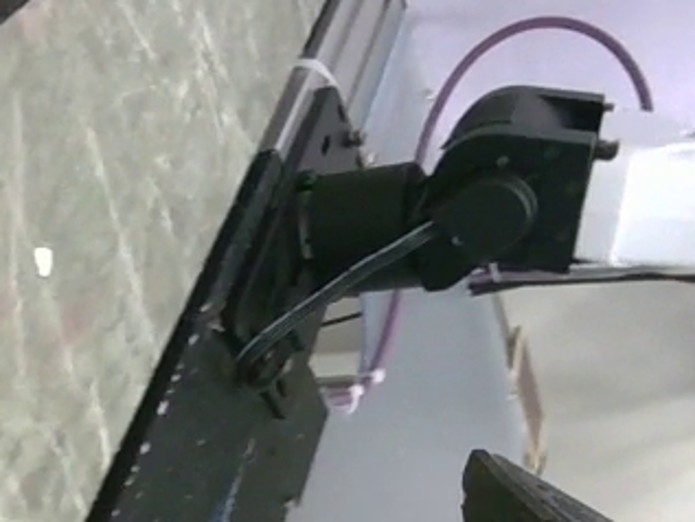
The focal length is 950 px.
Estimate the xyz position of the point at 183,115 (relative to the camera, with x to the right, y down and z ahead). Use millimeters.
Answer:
(-72, -62, 411)

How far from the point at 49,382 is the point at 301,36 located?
300 millimetres

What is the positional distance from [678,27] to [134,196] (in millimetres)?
472

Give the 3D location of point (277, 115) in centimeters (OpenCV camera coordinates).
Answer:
(-3.9, -7.6, 50.8)

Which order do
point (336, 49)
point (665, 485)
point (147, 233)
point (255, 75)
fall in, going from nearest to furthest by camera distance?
point (147, 233) → point (255, 75) → point (336, 49) → point (665, 485)

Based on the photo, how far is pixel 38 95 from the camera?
1.050ft

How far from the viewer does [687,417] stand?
118.6 centimetres

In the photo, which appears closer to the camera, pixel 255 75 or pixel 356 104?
pixel 255 75

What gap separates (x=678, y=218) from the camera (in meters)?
0.421

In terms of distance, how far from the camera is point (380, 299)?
0.606 meters

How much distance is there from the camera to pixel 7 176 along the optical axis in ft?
0.985

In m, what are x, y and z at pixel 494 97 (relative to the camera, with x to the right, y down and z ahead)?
(0.066, -0.074, 0.459)

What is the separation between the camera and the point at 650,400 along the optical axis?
1.168 m

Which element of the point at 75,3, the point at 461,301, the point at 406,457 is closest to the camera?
the point at 75,3

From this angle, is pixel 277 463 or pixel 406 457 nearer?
pixel 277 463

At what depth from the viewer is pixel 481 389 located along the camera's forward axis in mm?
852

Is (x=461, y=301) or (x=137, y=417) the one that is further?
(x=461, y=301)

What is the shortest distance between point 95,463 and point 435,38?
508 millimetres

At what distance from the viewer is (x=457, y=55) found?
0.751 m

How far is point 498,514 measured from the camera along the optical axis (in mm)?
131

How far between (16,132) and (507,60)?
0.502m

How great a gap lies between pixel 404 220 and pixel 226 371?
4.41 inches

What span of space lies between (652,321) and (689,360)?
89 millimetres
